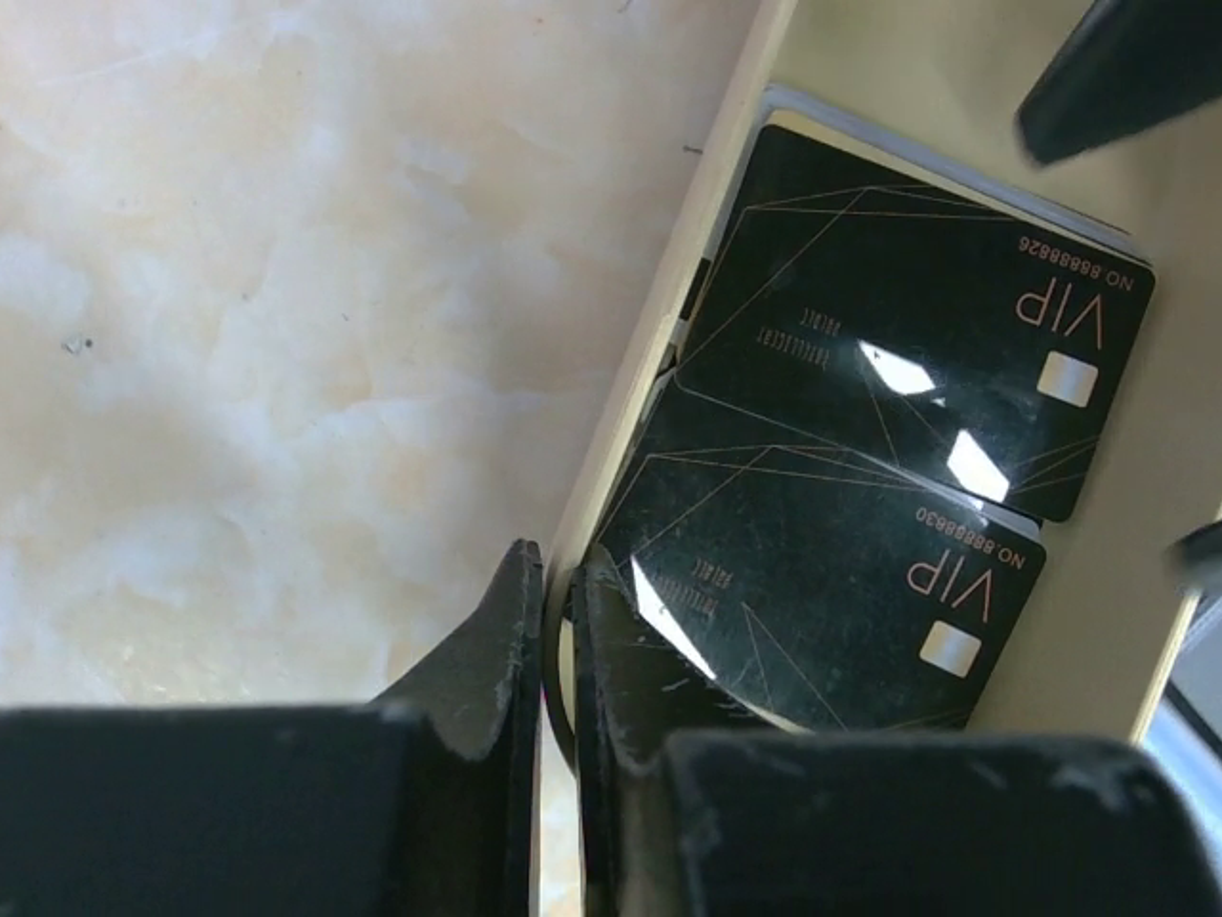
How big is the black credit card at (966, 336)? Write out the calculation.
True size ≈ 8.4 cm
Edges: (723, 246), (1114, 392)
Size in pixels = √((1114 − 723)² + (392 − 246)²) = 417 px
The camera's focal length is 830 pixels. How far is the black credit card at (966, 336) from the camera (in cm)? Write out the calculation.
Depth = focal length × true size / size in pixels = 830 × 8.4 / 417 = 16.7 cm
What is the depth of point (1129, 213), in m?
0.16
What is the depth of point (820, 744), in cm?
3.3
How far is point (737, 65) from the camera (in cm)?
17.0
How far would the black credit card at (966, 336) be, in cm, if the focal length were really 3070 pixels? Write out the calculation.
Depth = focal length × true size / size in pixels = 3070 × 8.4 / 417 = 61.8 cm
